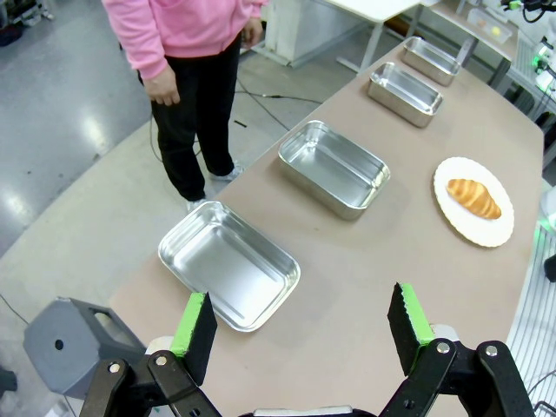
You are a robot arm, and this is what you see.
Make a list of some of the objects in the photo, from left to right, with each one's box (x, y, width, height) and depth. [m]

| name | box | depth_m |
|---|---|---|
| silver metal tray | [158, 202, 143, 130] | 0.473 |
| silver metal tray | [279, 121, 111, 99] | 0.592 |
| silver metal tray | [368, 63, 75, 65] | 0.753 |
| silver metal tray | [401, 36, 59, 50] | 0.863 |
| white plate | [434, 157, 80, 91] | 0.551 |
| croissant | [447, 179, 54, 41] | 0.556 |

